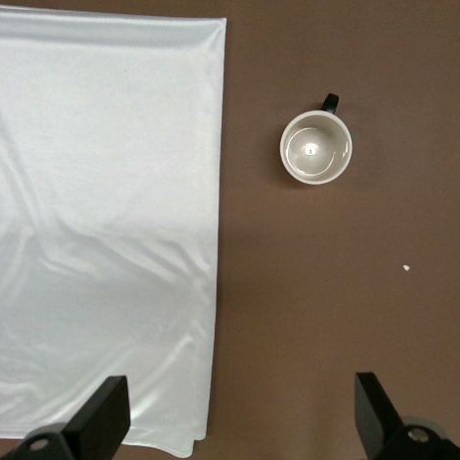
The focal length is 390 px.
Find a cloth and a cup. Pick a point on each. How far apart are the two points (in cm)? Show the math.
Cloth: at (85, 114), depth ≈ 58.2 cm
Cup: at (316, 144), depth ≈ 57.8 cm
Difference in the image plane ≈ 35.3 cm
Depth difference = 58.2 - 57.8 = 0.4 cm
Total distance = √(difference in the image plane² + depth difference²) = √(35.3² + 0.4²) = 35.3 cm
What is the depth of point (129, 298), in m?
0.625
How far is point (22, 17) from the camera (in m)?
0.560
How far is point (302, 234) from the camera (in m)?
0.605
